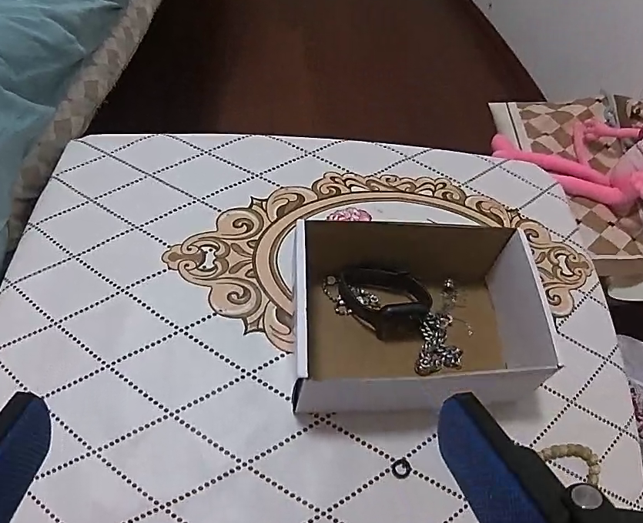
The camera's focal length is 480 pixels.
In this photo, of the point at (463, 294) and the table near (161, 467), the one closer to the camera is the table near (161, 467).
In this photo, of the point at (1, 153) and the box near (423, 390), the one closer to the camera is the box near (423, 390).
In this photo, of the point at (408, 12) and the point at (78, 441), the one closer to the camera is the point at (78, 441).
